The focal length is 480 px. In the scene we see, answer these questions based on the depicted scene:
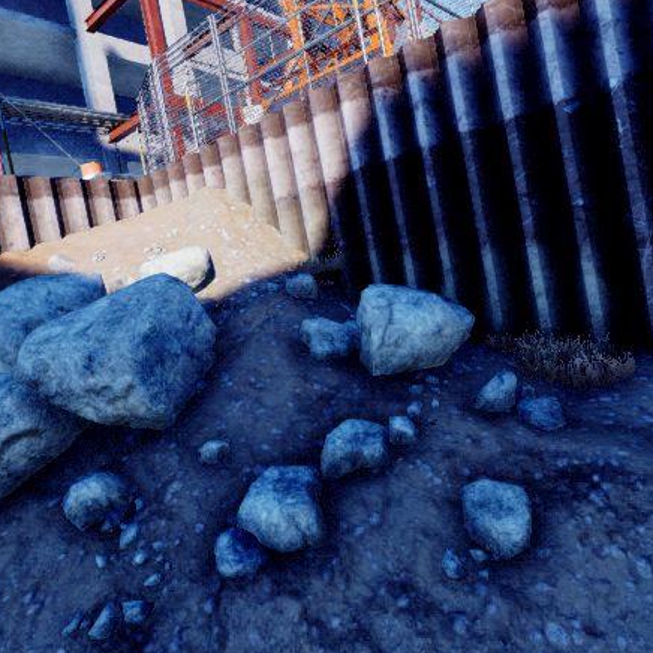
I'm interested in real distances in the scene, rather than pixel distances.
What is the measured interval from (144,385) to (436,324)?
240 cm

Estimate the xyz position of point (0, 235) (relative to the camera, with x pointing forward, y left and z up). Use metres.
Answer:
(7.67, 5.12, 1.46)

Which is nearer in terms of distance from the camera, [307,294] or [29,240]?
[307,294]

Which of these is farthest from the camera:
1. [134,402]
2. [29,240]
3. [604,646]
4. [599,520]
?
[29,240]

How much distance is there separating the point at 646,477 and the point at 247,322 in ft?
12.3

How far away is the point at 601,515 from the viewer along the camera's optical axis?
106 inches

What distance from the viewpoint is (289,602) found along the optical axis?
2782mm

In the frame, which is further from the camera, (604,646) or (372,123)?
(372,123)

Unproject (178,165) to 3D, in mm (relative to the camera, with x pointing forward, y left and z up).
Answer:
(8528, 2647, 2932)

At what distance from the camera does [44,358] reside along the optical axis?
12.2 ft

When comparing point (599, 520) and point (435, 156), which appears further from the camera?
point (435, 156)

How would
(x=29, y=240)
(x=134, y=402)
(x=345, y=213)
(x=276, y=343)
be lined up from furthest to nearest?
(x=29, y=240)
(x=345, y=213)
(x=276, y=343)
(x=134, y=402)

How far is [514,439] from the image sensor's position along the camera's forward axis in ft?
10.7

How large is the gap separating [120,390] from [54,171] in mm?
18882

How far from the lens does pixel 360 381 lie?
4199 millimetres

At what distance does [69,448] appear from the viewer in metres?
4.11

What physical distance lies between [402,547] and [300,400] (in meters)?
1.53

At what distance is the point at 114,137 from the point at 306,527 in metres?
17.7

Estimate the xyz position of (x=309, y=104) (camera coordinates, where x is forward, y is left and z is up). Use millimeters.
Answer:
(6415, 233, 3105)

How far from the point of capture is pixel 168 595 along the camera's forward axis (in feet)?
9.65

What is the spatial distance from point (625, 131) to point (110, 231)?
7.77 meters

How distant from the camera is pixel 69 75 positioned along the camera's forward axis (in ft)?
63.2

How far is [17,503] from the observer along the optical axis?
3.69 meters
